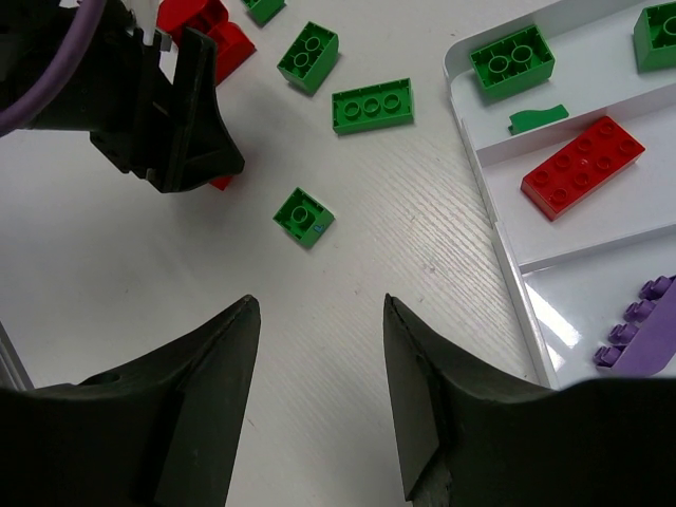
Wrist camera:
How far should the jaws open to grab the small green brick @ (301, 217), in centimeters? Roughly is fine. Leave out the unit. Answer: 4
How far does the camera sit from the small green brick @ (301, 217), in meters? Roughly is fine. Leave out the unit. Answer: 0.32
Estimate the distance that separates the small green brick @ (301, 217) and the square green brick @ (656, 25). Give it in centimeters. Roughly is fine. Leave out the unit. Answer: 27
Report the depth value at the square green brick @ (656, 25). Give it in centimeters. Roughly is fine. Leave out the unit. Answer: 27
